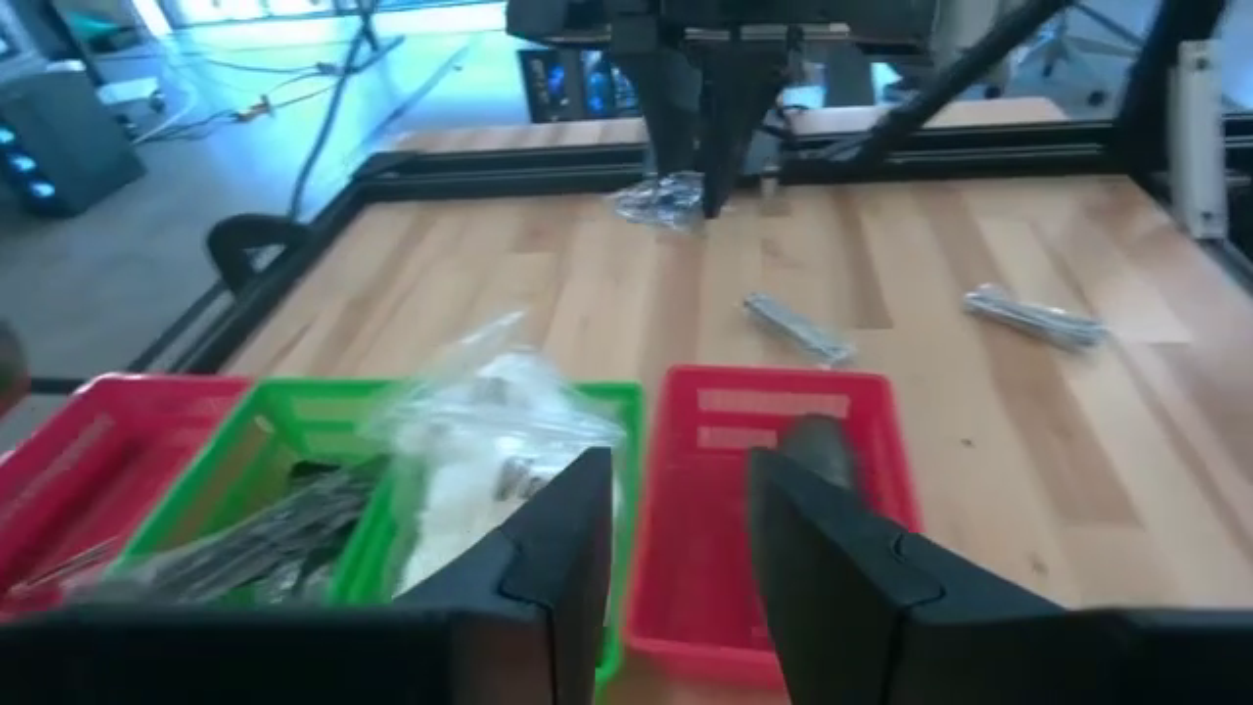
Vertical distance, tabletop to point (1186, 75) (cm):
9
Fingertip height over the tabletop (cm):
20
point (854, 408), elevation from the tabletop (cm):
4
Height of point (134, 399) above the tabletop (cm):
4
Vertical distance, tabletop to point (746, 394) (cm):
4
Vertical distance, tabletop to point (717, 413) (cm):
3
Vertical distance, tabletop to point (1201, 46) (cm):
10
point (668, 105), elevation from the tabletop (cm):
18
